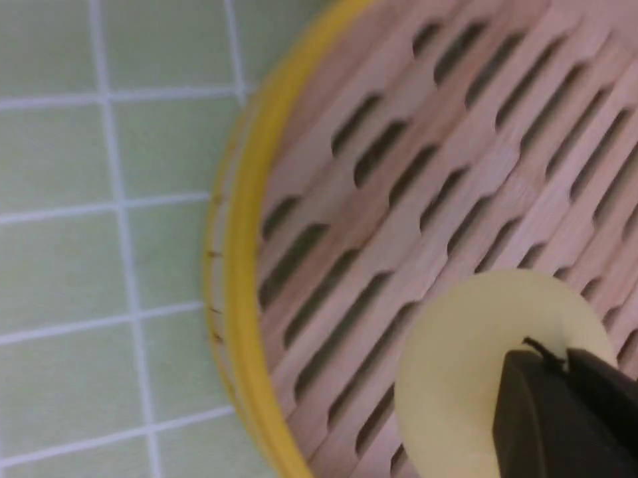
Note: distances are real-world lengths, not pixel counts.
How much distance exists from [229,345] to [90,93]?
10.9cm

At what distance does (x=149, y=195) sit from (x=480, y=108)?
12.5 cm

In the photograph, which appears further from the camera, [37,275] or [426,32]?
[426,32]

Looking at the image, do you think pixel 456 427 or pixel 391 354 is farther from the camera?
pixel 391 354

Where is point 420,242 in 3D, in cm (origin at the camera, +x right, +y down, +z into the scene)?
(3.6, 0.1, 21.2)

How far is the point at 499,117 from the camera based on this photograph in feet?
0.765

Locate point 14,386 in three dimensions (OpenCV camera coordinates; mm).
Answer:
(-97, 47, 192)

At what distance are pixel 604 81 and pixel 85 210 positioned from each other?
20.6cm

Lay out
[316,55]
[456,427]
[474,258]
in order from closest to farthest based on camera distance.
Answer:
[456,427], [316,55], [474,258]

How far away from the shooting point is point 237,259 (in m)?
0.155

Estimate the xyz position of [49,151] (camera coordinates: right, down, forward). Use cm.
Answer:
(-9.1, -2.9, 20.3)

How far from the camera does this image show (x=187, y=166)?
21.6cm

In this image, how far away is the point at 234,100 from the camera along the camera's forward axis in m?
0.224

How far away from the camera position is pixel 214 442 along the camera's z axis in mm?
209

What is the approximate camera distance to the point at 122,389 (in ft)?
0.661

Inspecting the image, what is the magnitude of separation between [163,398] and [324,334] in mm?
60

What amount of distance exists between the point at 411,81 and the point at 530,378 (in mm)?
142

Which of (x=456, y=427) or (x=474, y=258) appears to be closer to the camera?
(x=456, y=427)

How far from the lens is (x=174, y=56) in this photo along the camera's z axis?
0.220 metres

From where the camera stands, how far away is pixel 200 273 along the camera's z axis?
213mm

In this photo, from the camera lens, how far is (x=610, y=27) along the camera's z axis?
0.243 m

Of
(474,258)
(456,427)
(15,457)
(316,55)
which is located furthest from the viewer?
(474,258)

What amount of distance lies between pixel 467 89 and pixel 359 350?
106 mm
